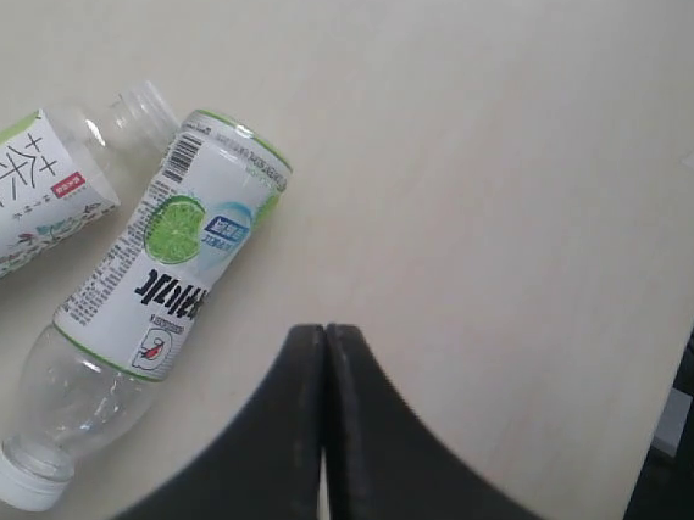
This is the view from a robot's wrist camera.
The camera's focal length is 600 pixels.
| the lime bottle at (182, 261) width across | 6.1 cm |
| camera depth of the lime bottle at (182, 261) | 31.0 cm |
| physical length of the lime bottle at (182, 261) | 22.0 cm |
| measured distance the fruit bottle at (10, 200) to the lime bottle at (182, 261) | 9.4 cm |
